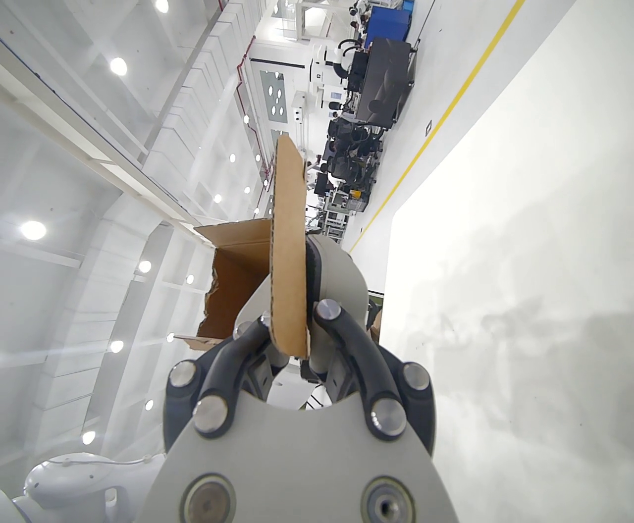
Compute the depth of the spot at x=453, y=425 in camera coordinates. The camera sees the spot at x=453, y=425 at a depth of 27.4 cm.
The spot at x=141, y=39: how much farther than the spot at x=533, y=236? The depth gap between the spot at x=533, y=236 and the farther spot at x=141, y=39 is 283.0 cm.
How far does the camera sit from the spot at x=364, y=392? In camera coordinates, the spot at x=364, y=392 has a depth of 6.2 cm.
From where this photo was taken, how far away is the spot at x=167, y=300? The range from the camera to the spot at x=167, y=300 is 422.6 cm.
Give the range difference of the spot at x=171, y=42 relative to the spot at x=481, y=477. The additional distance from the camera to the spot at x=171, y=42, beyond the spot at x=481, y=477, is 320.0 cm.
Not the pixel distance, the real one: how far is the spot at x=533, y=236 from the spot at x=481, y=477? The vector from the spot at x=533, y=236 to the spot at x=481, y=477 has a length of 24.9 cm.
